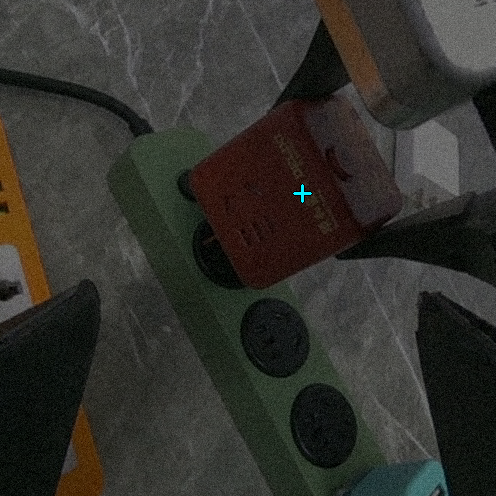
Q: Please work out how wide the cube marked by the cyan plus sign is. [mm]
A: 74
